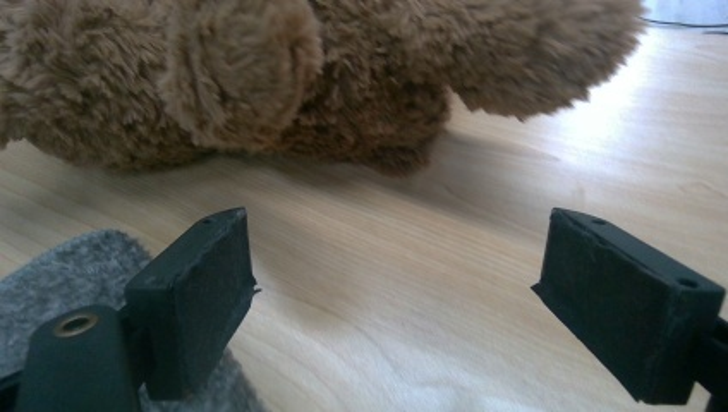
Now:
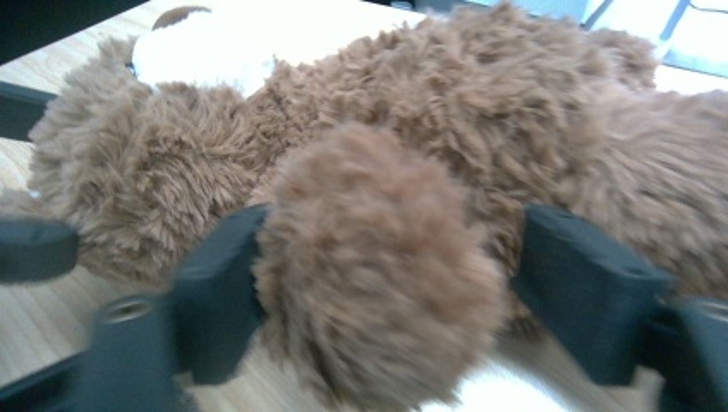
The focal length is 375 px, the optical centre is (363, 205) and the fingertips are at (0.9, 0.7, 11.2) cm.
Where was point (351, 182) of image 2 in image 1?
out of view
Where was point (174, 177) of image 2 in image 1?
[107, 37]
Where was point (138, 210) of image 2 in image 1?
[78, 64]
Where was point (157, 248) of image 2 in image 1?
[96, 101]
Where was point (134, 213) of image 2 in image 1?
[75, 69]
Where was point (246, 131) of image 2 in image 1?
[162, 11]
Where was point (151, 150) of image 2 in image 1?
[86, 14]
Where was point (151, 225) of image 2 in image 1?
[91, 77]
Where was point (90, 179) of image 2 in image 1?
[35, 37]
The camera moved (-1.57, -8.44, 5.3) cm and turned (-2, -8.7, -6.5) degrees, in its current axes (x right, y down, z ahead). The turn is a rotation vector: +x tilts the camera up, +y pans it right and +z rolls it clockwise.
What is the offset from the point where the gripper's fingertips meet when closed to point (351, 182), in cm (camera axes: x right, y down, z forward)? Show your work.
Match in image 1: out of view, so can't triangulate
Depth ≈ 7.4 cm
Right of the camera = (x − centre x) × depth / focal length = (351 − 363) × 7.4 / 375 = -0.2 cm
Down from the camera = (y − centre y) × depth / focal length = (182 − 205) × 7.4 / 375 = -0.5 cm
Offset = (right, down, depth) − fingertips = (-0.2, -0.5, 7.4) − (0.9, 0.7, 11.2) = (-1.1, -1.2, -3.8) cm
Between the fingers? no
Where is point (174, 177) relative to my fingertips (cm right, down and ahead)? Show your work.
Match in image 1: (107, 37)
Lens distortion: small
With the camera's turn undone = (107, 37) rotated by (2, 8.7, 6.5) degrees = (199, 12)
Disparity in y = 12 − 177 = -165 px
Pixels from centre = 12 − 205 = -193 px
Depth = (focal length × move down − pixels from centre × move ahead) / disparity = (375 × (-8.44) − (-193) × 5.3) / (-165) = (-3165 − (-1022.9)) / (-165) = -2142.1 / (-165) = 13.0 cm
Right of the camera = (x − centre x) × depth / focal length = (174 − 363) × 13.0 / 375 = -6.6 cm
Down from the camera = (y − centre y) × depth / focal length = (177 − 205) × 13.0 / 375 = -1.0 cm
Offset = (right, down, depth) − fingertips = (-6.6, -1.0, 13.0) − (0.9, 0.7, 11.2) = (-7.5, -1.7, 1.8) cm
Between the fingers? no
